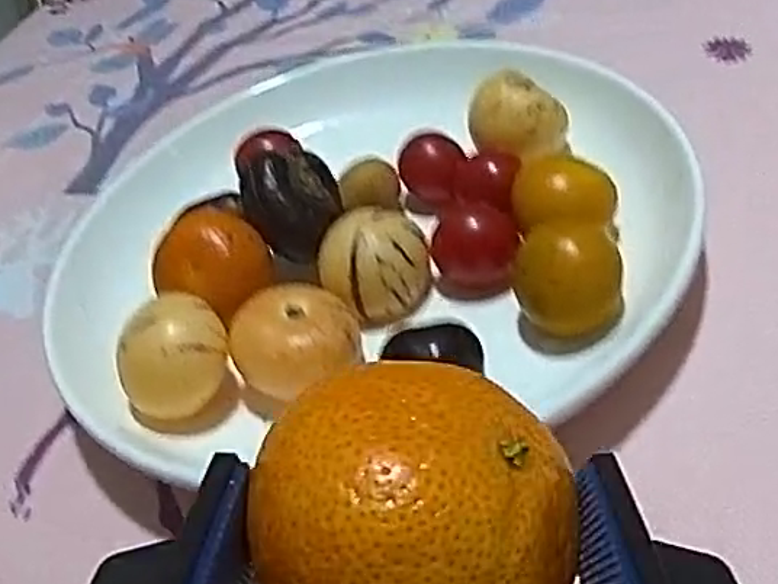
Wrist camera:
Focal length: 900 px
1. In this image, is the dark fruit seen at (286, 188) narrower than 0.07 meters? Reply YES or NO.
YES
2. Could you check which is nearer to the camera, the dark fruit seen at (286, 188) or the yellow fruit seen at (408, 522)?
The yellow fruit
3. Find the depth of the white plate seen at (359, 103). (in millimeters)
434 millimeters
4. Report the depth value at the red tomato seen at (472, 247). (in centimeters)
31.8 centimeters
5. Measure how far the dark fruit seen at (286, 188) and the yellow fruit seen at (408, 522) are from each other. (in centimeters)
24.0 centimeters
